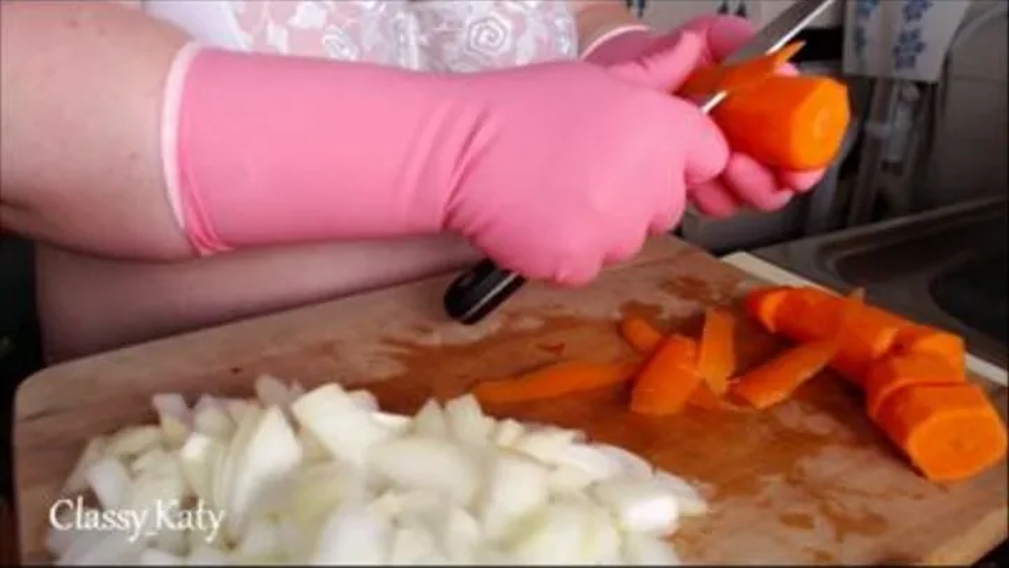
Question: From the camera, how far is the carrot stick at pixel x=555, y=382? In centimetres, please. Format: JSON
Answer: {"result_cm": 80.8}

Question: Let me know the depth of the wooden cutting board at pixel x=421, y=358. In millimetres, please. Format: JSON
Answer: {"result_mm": 829}

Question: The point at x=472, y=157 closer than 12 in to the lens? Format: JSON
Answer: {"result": false}

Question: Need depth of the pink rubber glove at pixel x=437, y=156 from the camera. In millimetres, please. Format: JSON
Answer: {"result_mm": 739}

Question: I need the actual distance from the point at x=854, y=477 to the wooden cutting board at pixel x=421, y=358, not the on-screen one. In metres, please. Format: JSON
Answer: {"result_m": 0.196}

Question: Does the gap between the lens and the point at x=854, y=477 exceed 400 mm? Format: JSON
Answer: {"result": true}

